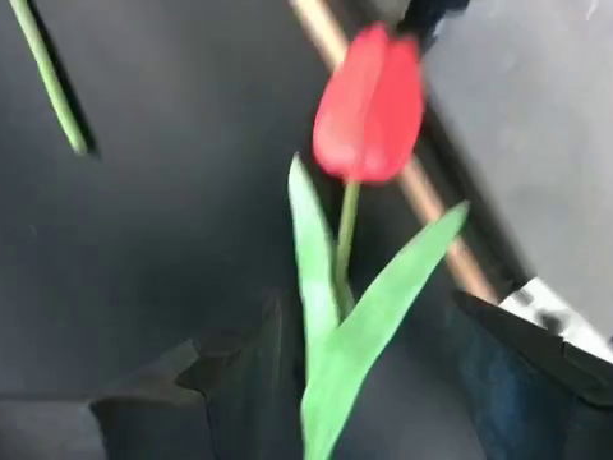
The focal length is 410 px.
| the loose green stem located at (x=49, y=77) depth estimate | 5.8 inches |
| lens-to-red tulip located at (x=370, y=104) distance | 5.4 inches |
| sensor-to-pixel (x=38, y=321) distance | 6.0 inches |
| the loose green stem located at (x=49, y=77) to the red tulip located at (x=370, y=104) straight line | 4.4 inches |
